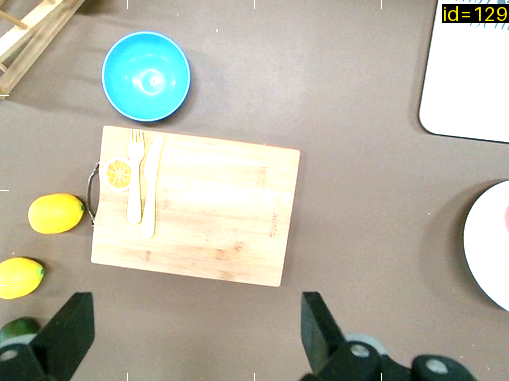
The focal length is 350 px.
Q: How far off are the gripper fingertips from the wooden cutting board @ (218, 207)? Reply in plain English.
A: The wooden cutting board @ (218, 207) is 42.5 cm away.
